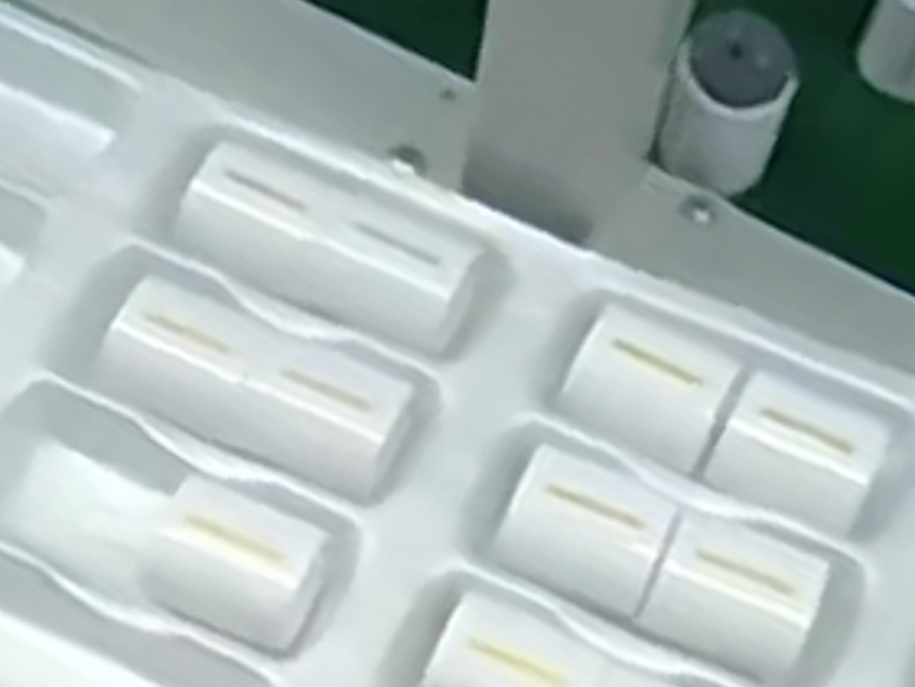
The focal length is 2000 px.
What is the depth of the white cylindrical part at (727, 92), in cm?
53.0
